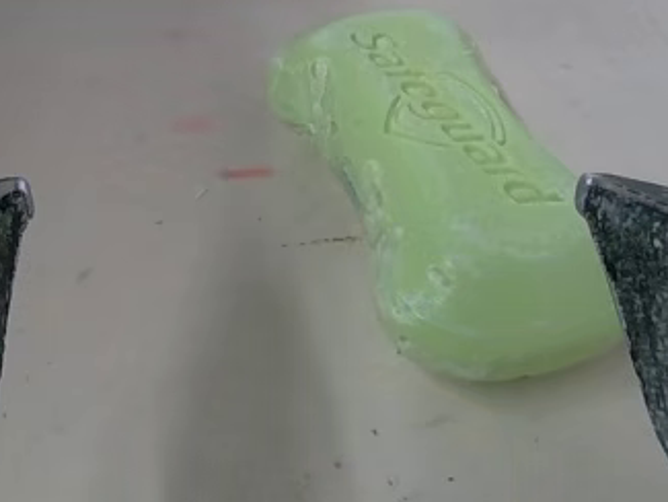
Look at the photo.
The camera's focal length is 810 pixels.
[request] Before I do anything, I need to know how wide the soap at (455, 188) is.
[reply] Maybe 3.9 cm.
[request] I'd like the distance from the camera to the soap at (455, 188).
[reply] I'd estimate 14.5 cm.
